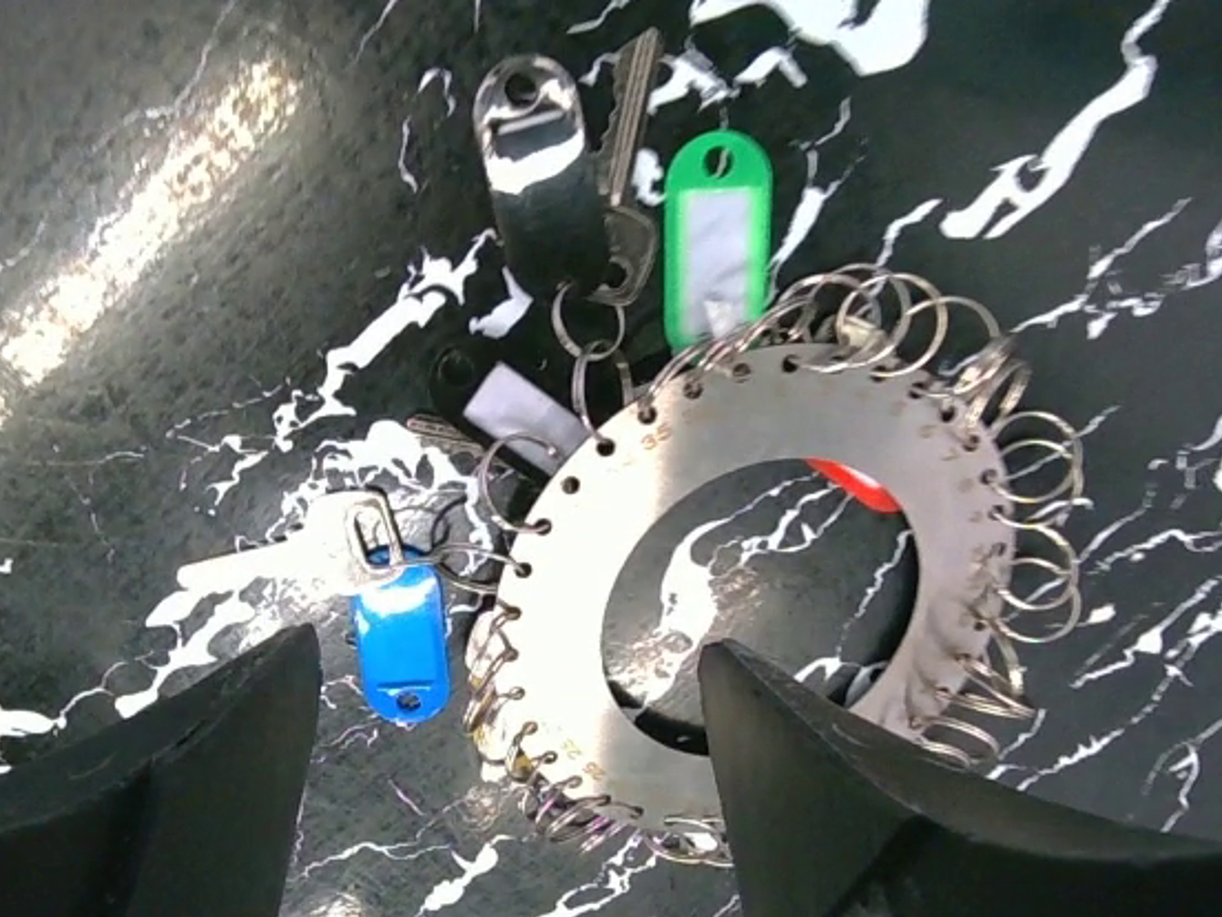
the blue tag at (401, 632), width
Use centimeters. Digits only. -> 2.2
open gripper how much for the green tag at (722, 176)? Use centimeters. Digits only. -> 2.3
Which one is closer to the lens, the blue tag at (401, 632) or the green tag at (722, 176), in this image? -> green tag
